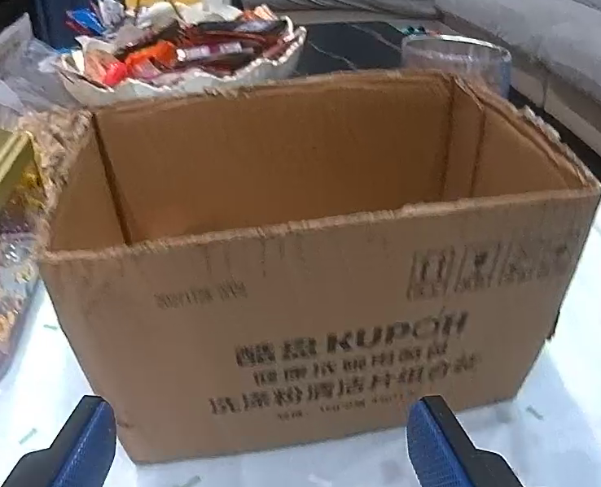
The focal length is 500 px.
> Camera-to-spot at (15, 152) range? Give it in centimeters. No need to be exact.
35 cm
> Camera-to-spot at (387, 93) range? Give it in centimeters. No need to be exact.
30 cm
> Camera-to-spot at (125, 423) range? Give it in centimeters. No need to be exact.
22 cm
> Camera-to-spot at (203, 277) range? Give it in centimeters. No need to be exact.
17 cm
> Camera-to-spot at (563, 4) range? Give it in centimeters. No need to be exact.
143 cm
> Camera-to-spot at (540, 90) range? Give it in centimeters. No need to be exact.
129 cm
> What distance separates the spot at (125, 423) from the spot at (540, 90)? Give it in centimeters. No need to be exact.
143 cm
